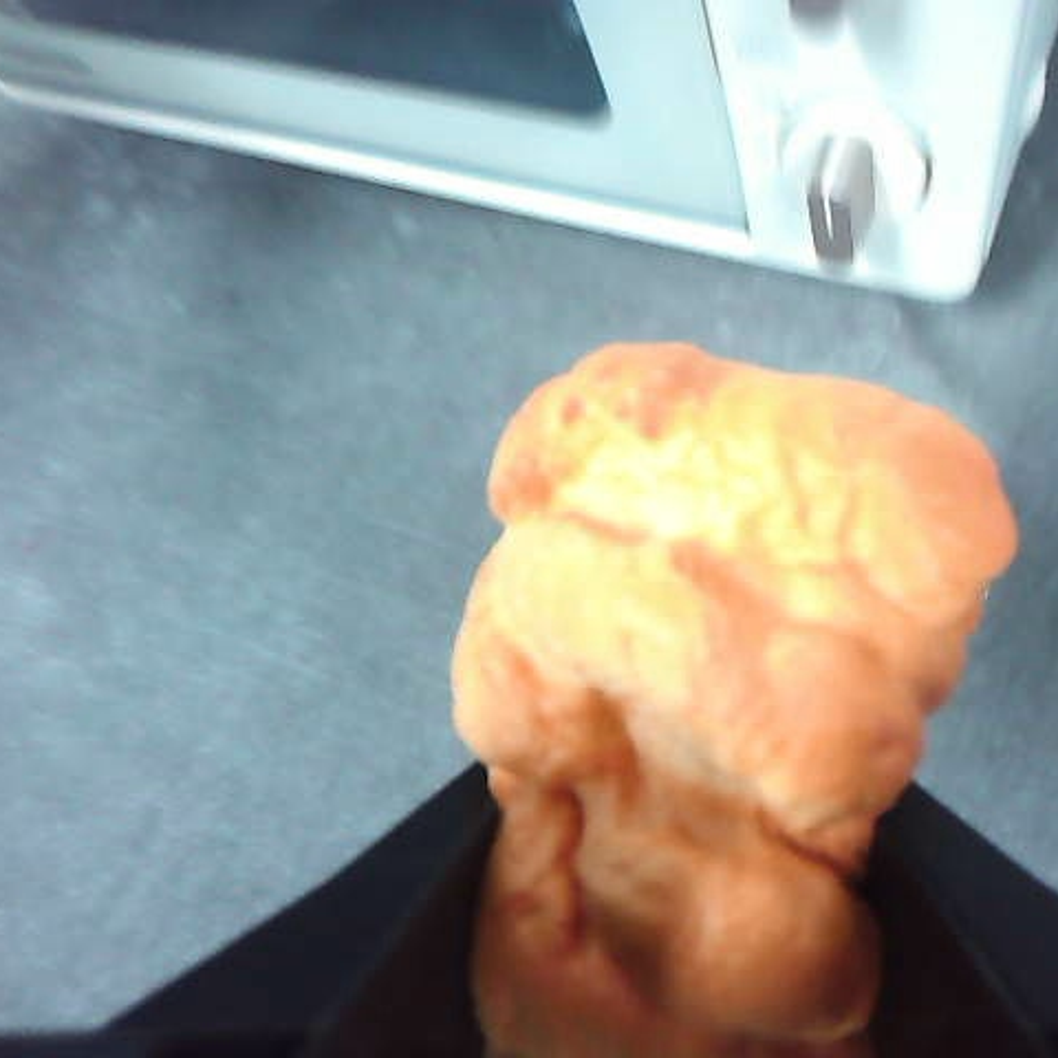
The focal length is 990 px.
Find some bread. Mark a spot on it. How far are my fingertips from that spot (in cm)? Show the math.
Where the fingertips would meet: at (682, 764), depth ≈ 12.3 cm
Bread: at (724, 611), depth ≈ 8.4 cm
Ahead = object depth - fingertip depth = 8.4 - 12.3 = -3.9 cm
Right of the fingertips ≈ 0.3 cm
Down from the fingertips ≈ -2.2 cm
Total distance = √(ahead² + right² + down²) = √((-3.9)² + 0.3² + (-2.2)²) = 4.5 cm
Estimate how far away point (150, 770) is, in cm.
31.4
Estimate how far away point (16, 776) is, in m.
0.322
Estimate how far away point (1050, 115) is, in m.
0.328
